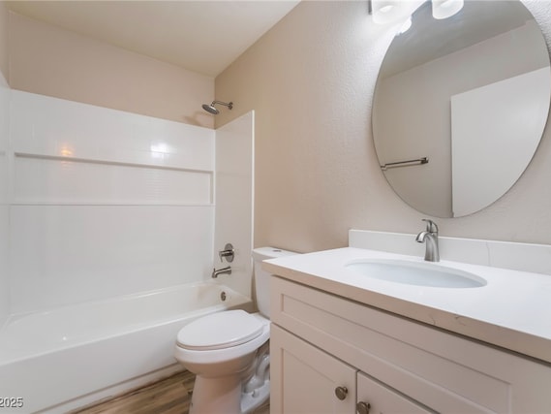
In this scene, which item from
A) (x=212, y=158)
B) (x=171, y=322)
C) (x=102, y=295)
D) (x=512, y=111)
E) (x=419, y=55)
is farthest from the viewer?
(x=212, y=158)

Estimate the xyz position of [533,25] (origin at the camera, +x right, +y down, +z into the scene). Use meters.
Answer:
(0.79, -0.55, 0.75)

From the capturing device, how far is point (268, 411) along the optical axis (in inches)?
53.5

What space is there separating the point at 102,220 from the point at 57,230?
0.88ft

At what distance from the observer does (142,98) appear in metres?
2.17

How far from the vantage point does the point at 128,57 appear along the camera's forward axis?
2.10 metres

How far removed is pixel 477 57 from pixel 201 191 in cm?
214

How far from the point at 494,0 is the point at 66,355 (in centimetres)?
239

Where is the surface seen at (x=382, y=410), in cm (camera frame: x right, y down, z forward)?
(24, 46, 56)

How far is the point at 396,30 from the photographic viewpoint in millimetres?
1068

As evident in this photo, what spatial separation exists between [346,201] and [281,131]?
2.30ft

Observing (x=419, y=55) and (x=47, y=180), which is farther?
(x=47, y=180)

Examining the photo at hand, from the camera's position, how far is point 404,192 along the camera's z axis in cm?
104

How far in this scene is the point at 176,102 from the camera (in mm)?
2330

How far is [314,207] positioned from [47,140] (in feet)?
6.25

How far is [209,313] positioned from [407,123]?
5.33 ft

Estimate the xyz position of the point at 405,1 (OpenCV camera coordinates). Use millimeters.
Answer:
(540, -853, 1031)

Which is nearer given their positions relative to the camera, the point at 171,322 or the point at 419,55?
the point at 419,55

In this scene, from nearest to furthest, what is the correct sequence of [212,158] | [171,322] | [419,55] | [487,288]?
[487,288] → [419,55] → [171,322] → [212,158]

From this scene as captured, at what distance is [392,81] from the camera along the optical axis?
109 centimetres

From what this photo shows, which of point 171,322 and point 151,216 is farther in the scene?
point 151,216

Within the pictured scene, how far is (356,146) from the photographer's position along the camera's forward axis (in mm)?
1224

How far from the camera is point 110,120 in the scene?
6.49ft
